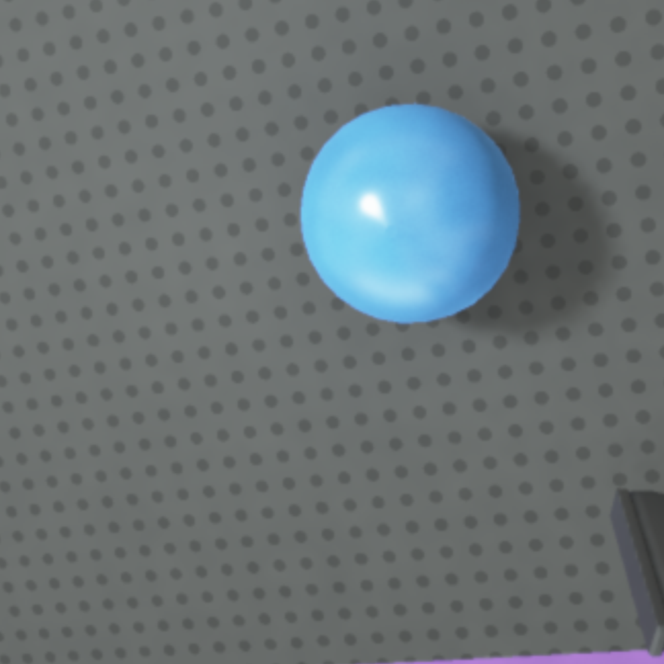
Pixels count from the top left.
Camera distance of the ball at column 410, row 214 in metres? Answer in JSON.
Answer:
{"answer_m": 0.230}
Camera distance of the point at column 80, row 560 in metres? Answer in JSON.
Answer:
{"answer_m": 0.368}
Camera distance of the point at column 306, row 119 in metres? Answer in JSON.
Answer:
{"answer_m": 0.296}
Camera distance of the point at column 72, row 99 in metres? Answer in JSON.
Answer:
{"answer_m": 0.315}
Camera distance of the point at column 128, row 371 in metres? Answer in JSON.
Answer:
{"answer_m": 0.340}
